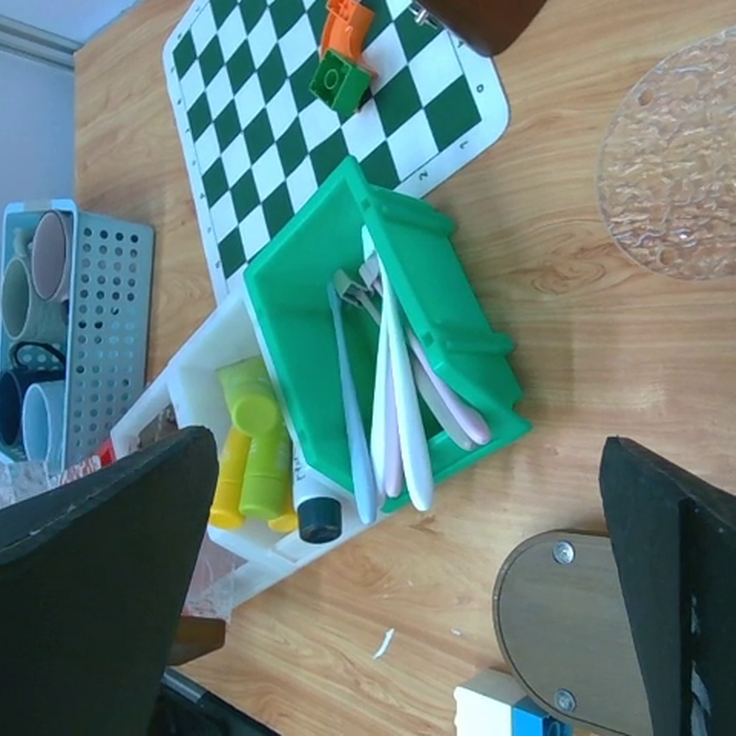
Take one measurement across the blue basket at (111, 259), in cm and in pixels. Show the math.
Real size ≈ 24.5 cm
Edges: (77, 209), (77, 460)
Size in pixels = 460 − 209 = 251 px
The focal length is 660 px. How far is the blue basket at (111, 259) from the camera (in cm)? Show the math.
Depth = focal length × real size / size in pixels = 660 × 24.5 / 251 = 64.4 cm
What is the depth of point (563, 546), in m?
0.344
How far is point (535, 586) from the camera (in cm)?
35.4
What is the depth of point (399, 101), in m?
0.456
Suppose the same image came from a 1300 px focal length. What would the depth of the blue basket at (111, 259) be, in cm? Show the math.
Depth = focal length × real size / size in pixels = 1300 × 24.5 / 251 = 126.9 cm
